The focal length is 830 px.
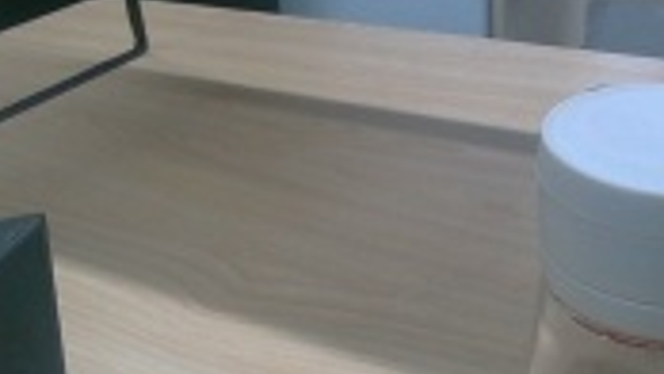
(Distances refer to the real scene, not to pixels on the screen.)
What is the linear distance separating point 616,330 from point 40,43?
2.550 feet

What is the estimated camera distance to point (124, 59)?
30.67 inches

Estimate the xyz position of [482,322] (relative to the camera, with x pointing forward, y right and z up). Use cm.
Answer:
(36.8, 6.8, -6.1)

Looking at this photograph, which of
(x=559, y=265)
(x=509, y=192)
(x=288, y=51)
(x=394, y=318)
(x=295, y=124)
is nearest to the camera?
(x=559, y=265)

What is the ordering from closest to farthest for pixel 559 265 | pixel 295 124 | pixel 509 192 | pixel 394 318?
pixel 559 265 < pixel 394 318 < pixel 509 192 < pixel 295 124

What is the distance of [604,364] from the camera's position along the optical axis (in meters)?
0.206

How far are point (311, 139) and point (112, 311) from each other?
0.703ft

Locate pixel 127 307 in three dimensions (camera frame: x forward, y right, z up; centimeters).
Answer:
(41.0, -9.8, -5.8)

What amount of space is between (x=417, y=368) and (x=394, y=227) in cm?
12.2

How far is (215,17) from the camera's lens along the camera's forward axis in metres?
0.908

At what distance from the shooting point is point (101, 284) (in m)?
0.432

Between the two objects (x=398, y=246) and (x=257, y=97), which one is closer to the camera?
(x=398, y=246)

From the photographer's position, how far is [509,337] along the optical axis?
357 millimetres

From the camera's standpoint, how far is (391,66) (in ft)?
2.315

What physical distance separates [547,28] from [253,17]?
145.3 cm

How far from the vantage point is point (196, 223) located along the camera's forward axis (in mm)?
481

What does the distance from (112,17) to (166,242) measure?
0.542 m

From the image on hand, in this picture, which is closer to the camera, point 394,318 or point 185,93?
point 394,318

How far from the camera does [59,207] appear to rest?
0.516 metres

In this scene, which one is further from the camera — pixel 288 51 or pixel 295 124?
pixel 288 51

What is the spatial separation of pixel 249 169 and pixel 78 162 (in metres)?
0.128

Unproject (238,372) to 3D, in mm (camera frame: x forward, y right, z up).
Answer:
(357, -39, -79)

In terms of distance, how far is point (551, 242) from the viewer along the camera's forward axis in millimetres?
205
